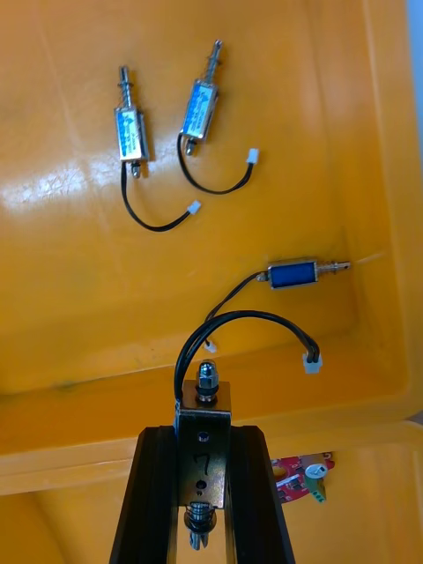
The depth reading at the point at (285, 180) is 21.3 cm.
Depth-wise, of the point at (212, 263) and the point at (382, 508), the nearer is the point at (212, 263).
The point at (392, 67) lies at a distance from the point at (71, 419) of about 26.4 cm.
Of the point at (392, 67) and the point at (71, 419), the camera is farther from the point at (71, 419).
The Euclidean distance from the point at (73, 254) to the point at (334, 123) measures 18.6 cm.
